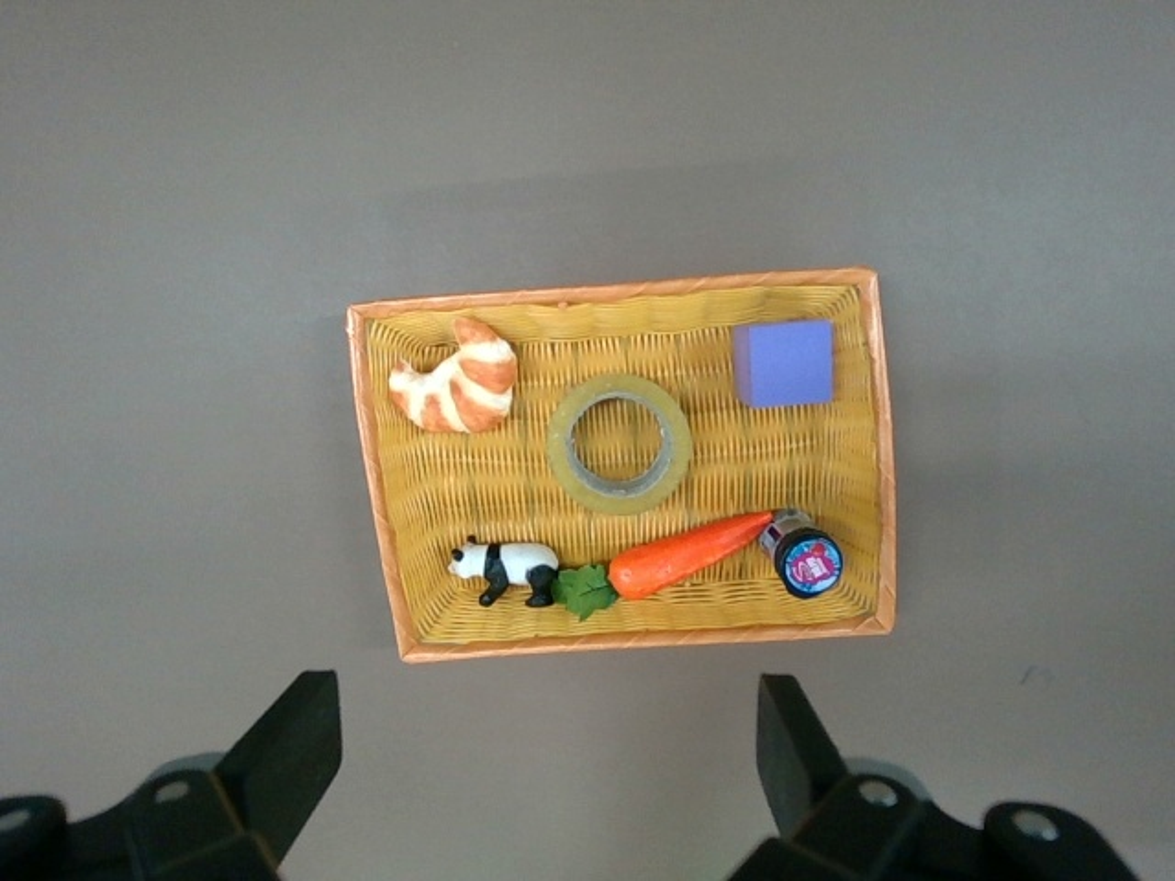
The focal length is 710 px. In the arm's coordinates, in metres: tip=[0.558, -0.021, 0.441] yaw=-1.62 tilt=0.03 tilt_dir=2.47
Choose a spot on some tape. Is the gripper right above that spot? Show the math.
Tape: pixel (614, 496)
Spot straight below the gripper: (590, 463)
Gap right in the picture ≈ 0.018 m
Gap up in the picture ≈ -0.021 m
Picture right, in the arm's axes = (cos(yaw), sin(yaw)) = (cos(-1.62), sin(-1.62)) = (-0.049, -0.999)
Picture up, in the arm's axes = (-sin(yaw), cos(yaw)) = (0.999, -0.049)
Move = gap right · picture right + gap up · picture up = 0.018 · (-0.049, -0.999) + (-0.021) · (0.999, -0.049) = (-0.022, -0.017) m
New position = tip + move = (0.558, -0.021) + (-0.022, -0.017) = (0.536, -0.038) m
Distance to move = √((-0.022)² + (-0.017)²) = 0.028 m
Lined up (within 0.02 m)? 0.028 ≥ 0.02, so no
